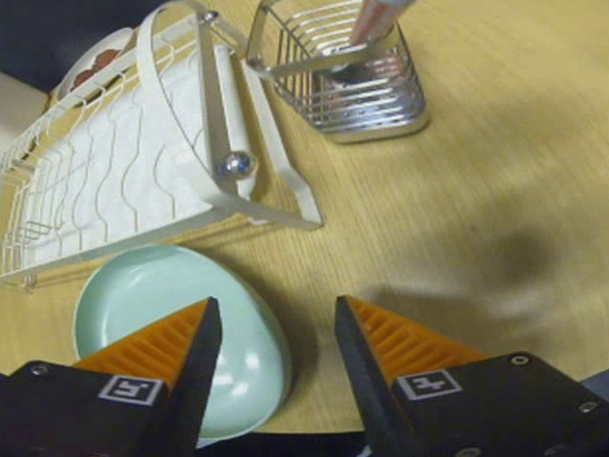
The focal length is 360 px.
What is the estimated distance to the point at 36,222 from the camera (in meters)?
0.407

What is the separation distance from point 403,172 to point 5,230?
624 millimetres

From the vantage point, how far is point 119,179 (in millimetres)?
341

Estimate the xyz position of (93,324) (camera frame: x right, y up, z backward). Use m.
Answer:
(-0.186, -0.107, -0.282)

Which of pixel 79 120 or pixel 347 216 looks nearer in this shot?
pixel 347 216

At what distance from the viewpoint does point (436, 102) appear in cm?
22.5

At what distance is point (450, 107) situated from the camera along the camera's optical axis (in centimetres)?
22.0

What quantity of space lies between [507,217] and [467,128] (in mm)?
71

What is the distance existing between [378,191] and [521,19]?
7.90 inches

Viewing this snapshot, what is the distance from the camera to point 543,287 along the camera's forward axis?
0.173 meters

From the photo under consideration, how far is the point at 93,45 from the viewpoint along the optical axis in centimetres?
59.0

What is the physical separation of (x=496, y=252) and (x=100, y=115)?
46.6 centimetres

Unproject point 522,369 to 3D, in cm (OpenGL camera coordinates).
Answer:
(5.8, -4.5, -7.7)

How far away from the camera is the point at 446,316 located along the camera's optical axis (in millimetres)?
196

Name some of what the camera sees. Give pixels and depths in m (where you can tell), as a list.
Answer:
- chrome wire basket [341, 67]
- pale green plate [163, 311]
- wooden table [540, 133]: 0.189 m
- white wire dish rack [119, 156]
- spoon [380, 6]

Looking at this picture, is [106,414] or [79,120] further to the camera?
[79,120]

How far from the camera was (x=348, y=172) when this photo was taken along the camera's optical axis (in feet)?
0.795

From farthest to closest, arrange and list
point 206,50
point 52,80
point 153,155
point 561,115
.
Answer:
point 52,80 → point 153,155 → point 206,50 → point 561,115
